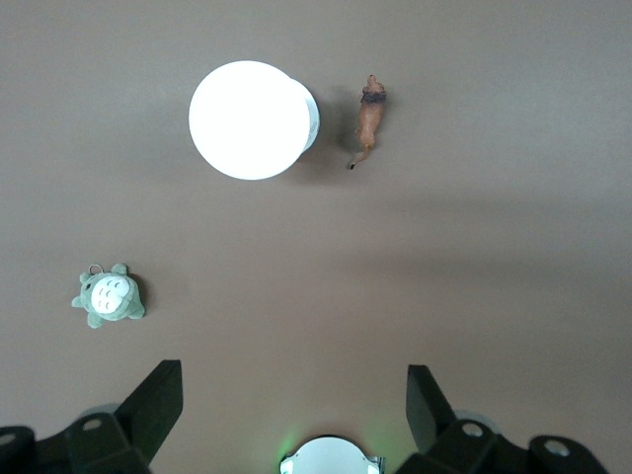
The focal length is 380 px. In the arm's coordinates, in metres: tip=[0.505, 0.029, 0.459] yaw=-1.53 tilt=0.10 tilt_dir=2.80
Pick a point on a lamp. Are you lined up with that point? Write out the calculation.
Lamp: at (250, 119)
Where the gripper would land: (323, 227)
Gap right in the picture ≈ -0.060 m
Gap up in the picture ≈ 0.140 m
Picture right, in the arm's axes = (cos(yaw), sin(yaw)) = (cos(-1.53), sin(-1.53)) = (0.041, -0.999)
Picture up, in the arm's axes = (-sin(yaw), cos(yaw)) = (0.999, 0.041)
Move = gap right × picture right + gap up × picture up = -0.060 × (0.041, -0.999) + 0.140 × (0.999, 0.041) = (0.137, 0.066) m
New position = tip + move = (0.505, 0.029) + (0.137, 0.066) = (0.642, 0.095) m
Length of the move = √(0.137² + 0.066²) = 0.152 m
Lined up (within 0.02 m)? 0.152 ≥ 0.02, so no
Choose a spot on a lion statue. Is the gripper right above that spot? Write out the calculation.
Lion statue: at (370, 121)
Where the gripper would land: (323, 227)
Gap right in the picture ≈ 0.070 m
Gap up in the picture ≈ 0.155 m
Picture right, in the arm's axes = (cos(yaw), sin(yaw)) = (cos(-1.53), sin(-1.53)) = (0.041, -0.999)
Picture up, in the arm's axes = (-sin(yaw), cos(yaw)) = (0.999, 0.041)
Move = gap right × picture right + gap up × picture up = 0.070 × (0.041, -0.999) + 0.155 × (0.999, 0.041) = (0.158, -0.064) m
New position = tip + move = (0.505, 0.029) + (0.158, -0.064) = (0.663, -0.035) m
Length of the move = √(0.158² + (-0.064)²) = 0.170 m
Lined up (within 0.02 m)? 0.170 ≥ 0.02, so no
